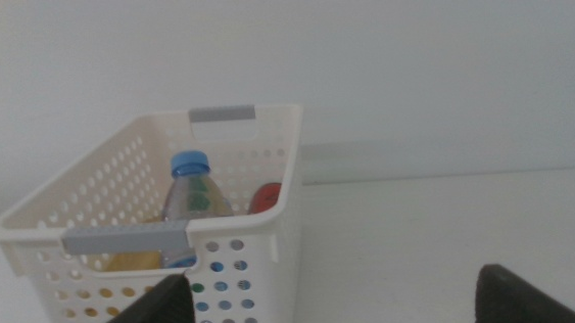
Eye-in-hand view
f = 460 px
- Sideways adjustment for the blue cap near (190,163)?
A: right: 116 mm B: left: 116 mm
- B
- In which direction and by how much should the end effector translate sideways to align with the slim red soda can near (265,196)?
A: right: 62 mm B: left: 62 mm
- B
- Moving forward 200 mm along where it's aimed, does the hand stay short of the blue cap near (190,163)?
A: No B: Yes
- B
